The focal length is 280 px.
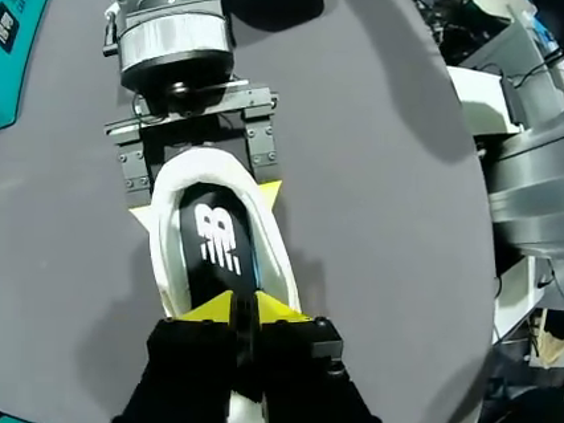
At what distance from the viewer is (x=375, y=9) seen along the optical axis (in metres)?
0.328

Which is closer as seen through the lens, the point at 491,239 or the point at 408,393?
the point at 408,393

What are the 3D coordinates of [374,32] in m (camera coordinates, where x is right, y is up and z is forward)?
(0.135, 0.246, 0.320)

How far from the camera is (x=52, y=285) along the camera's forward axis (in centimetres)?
21.1

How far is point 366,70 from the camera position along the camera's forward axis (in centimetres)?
30.8

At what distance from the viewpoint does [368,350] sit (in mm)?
276

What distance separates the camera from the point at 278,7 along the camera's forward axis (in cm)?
29.4

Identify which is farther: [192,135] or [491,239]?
[491,239]

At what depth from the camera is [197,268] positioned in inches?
8.35

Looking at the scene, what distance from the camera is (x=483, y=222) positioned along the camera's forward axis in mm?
328

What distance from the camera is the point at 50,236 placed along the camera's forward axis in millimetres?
216

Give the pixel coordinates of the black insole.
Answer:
(219, 251)

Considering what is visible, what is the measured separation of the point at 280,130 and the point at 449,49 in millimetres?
1474

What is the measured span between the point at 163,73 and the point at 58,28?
1.034 ft

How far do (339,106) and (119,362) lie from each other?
36.3 cm

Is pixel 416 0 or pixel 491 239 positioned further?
pixel 416 0

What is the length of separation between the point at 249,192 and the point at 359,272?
0.166 m

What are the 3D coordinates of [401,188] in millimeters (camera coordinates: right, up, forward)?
(138, 24, 301)
